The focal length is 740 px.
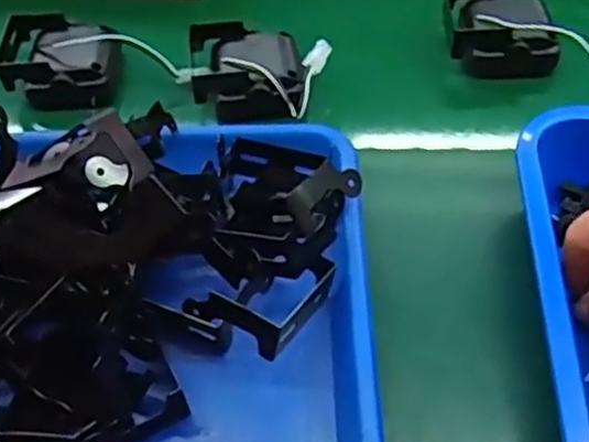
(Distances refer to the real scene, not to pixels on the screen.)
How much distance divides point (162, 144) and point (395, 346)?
0.561ft

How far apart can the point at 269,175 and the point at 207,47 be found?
0.148m

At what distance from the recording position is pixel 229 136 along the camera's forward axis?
0.437 m

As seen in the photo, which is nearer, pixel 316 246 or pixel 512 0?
pixel 316 246

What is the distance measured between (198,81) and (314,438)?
262 mm

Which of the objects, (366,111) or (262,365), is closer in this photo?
(262,365)

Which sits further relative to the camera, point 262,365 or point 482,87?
point 482,87

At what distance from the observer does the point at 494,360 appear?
39.4 centimetres

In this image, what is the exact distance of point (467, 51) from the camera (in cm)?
53.2

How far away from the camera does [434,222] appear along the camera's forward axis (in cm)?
45.8

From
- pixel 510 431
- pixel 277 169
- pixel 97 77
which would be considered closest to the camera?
pixel 510 431

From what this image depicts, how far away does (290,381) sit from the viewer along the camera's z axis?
376 millimetres

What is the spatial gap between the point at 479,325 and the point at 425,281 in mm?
39

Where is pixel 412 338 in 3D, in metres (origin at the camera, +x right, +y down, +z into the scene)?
(0.064, 0.064, 0.403)

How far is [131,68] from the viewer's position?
22.15 inches

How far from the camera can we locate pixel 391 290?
1.387 ft

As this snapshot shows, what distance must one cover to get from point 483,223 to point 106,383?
0.805 feet

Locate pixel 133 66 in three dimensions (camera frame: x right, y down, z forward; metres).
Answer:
(-0.125, -0.119, 0.564)

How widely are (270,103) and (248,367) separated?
0.651ft

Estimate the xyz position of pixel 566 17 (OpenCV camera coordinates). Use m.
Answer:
(0.266, -0.199, 0.717)

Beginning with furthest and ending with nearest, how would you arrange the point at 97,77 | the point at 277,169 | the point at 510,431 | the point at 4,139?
the point at 97,77
the point at 277,169
the point at 4,139
the point at 510,431

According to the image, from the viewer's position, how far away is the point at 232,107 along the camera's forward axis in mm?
520

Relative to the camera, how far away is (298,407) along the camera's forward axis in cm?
36.7
